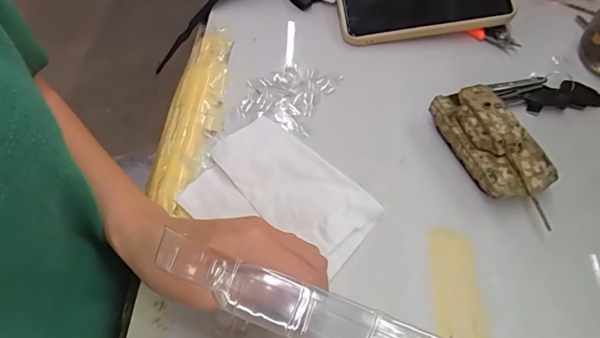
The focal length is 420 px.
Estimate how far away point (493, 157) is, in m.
0.295
